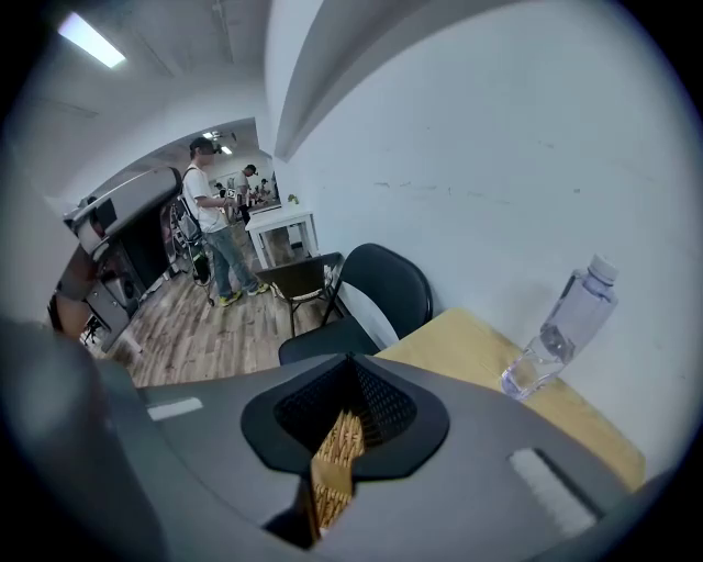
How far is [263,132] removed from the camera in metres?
1.672

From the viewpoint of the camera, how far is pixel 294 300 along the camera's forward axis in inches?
38.12

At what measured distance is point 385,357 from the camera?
278 millimetres

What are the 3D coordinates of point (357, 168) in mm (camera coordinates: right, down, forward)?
(9, -393, 555)

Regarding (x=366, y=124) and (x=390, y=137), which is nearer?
(x=390, y=137)

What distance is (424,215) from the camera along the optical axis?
369 mm

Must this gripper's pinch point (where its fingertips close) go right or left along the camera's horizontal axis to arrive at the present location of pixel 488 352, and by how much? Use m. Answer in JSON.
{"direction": "right", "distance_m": 0.252}

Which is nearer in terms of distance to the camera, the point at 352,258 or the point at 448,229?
the point at 448,229

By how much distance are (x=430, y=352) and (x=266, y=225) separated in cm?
143.3

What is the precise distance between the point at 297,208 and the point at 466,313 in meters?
1.658

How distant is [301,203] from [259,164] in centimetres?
458.1

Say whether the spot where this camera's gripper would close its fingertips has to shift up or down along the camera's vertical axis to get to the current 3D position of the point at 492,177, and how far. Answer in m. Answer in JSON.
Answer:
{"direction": "up", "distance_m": 0.213}

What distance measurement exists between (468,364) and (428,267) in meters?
0.249

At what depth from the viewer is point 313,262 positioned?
0.816m

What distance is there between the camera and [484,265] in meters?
0.269

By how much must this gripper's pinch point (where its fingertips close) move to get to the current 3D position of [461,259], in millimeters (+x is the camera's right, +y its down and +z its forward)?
(233, -83, 207)

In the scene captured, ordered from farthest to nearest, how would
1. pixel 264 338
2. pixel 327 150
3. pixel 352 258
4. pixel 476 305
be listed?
pixel 264 338
pixel 327 150
pixel 352 258
pixel 476 305

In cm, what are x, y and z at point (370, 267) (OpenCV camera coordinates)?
(5.3, -2.2, 55.9)

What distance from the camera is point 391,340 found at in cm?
75.9

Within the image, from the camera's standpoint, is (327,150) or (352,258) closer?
(352,258)

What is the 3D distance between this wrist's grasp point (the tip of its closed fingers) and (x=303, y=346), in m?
0.653

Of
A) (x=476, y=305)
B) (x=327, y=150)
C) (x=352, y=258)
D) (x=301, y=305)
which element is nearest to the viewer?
(x=476, y=305)

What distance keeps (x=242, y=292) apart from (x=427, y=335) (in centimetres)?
203.2

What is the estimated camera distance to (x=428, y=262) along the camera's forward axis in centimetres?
40.4

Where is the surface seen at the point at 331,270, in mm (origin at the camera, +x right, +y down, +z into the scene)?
(-173, -23, 1173)

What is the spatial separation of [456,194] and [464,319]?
0.261m

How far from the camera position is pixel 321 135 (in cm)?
73.0
